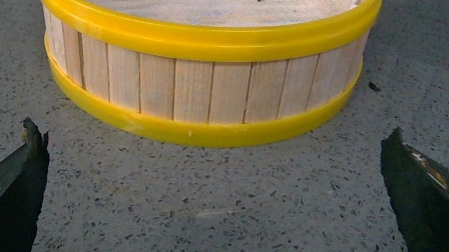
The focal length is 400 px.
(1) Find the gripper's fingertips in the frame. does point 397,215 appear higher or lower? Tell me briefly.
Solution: Point 397,215 is lower in the frame.
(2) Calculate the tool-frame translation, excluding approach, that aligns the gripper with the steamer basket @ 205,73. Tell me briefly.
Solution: Move the gripper 6 millimetres right and 26 millimetres down.
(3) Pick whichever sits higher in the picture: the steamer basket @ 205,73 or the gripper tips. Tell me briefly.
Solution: In the picture, the steamer basket @ 205,73 appears higher than the gripper tips.
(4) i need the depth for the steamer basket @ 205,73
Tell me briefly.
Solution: The depth is 186 millimetres.
